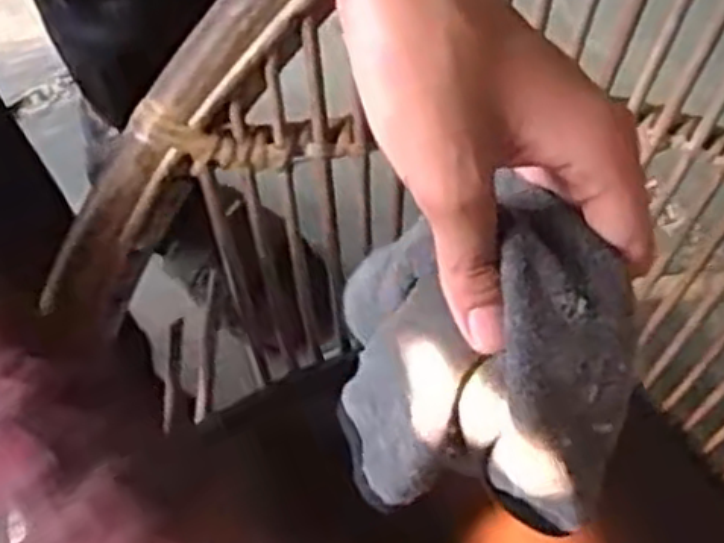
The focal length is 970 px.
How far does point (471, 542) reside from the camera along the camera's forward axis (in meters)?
0.494

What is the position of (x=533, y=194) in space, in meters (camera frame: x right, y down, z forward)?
(0.057, -0.026, 0.321)

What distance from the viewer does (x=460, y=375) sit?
1.086ft

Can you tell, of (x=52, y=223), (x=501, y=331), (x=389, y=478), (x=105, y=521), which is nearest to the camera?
(x=501, y=331)

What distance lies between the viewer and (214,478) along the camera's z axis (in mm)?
473

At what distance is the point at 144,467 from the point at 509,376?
218 millimetres

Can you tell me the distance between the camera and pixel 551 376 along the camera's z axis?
0.308 m

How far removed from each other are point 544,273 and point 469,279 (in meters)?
0.024

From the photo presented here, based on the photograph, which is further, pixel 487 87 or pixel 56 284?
pixel 56 284

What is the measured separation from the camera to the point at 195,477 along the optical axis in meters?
0.469

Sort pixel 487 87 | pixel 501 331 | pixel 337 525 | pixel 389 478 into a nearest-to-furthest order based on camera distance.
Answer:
pixel 487 87 → pixel 501 331 → pixel 389 478 → pixel 337 525

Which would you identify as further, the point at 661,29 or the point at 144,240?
the point at 144,240

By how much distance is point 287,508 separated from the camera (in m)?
0.473

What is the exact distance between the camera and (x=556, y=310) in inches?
11.71

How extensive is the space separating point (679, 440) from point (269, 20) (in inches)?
13.83

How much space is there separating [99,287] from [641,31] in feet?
0.994

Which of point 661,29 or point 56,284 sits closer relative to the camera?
point 661,29

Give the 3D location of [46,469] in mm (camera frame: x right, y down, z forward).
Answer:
(-135, 85, 428)

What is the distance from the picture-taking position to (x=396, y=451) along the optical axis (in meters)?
0.372

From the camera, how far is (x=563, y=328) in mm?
301

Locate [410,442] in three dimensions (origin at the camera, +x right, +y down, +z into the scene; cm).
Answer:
(1.8, 6.4, 36.4)

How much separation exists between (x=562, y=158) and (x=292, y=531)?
25.3 centimetres

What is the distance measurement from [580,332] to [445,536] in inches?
8.81
